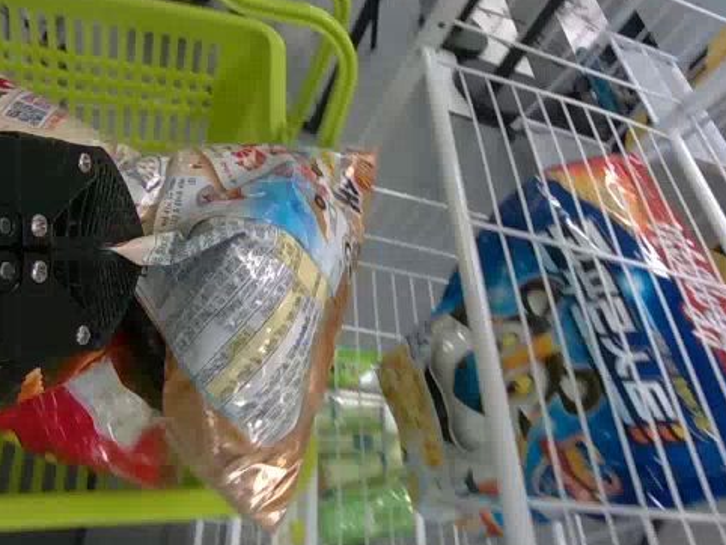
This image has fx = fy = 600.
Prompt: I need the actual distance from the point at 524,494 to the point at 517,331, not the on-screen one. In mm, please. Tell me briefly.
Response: Roughly 226 millimeters in a straight line.

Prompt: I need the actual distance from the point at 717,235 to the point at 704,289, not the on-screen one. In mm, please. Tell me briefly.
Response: Roughly 61 millimeters in a straight line.

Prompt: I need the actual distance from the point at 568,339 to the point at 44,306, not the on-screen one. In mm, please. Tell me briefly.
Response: Roughly 384 millimeters in a straight line.

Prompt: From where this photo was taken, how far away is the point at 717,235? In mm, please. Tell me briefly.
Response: The point at 717,235 sits about 474 millimeters away.

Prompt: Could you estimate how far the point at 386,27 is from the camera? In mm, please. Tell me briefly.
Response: It's 2378 millimeters away.

